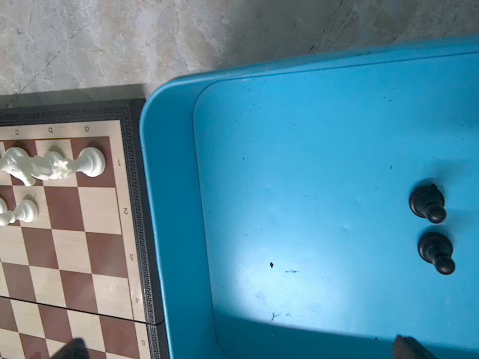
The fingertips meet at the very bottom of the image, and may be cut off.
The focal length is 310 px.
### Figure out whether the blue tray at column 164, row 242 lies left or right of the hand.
left

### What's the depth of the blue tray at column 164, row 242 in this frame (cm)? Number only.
15.1

